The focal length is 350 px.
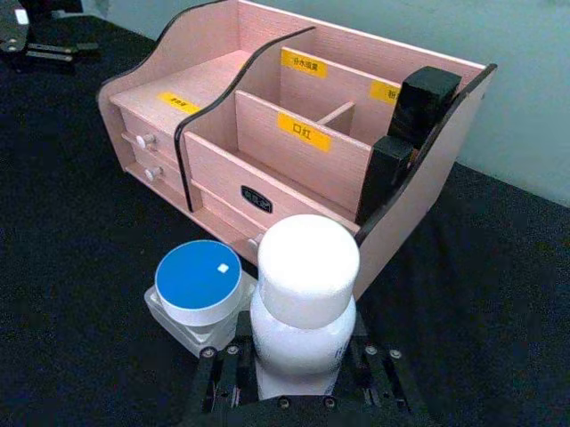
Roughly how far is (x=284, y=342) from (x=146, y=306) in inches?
6.82

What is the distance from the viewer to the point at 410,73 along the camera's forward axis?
11.83 inches

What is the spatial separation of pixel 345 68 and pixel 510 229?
0.217 meters

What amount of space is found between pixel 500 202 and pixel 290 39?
0.264 meters

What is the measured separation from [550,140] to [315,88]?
0.245 metres

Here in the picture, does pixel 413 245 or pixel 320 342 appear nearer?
pixel 320 342

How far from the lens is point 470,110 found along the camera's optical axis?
26.2cm

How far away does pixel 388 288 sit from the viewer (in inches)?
11.00

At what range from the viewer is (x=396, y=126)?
23.5 cm

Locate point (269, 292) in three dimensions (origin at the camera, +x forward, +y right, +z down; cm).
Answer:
(11.3, -0.4, 2.5)

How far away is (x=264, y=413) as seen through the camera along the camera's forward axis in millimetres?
100

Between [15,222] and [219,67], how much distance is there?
0.250m

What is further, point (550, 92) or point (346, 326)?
point (550, 92)

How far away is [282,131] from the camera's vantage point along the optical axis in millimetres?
279

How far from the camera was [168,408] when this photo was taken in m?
0.214

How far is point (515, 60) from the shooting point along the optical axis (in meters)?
0.331

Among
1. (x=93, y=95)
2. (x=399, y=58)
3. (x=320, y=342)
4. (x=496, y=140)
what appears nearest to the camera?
(x=320, y=342)

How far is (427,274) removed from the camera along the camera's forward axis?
0.289 meters

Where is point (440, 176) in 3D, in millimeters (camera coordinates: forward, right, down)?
(299, 135, -32)

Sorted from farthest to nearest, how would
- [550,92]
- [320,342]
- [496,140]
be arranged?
[496,140]
[550,92]
[320,342]

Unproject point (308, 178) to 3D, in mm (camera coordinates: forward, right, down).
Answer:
(288, 21, -29)

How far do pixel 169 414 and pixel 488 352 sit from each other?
0.216 metres

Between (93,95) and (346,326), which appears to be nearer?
(346,326)
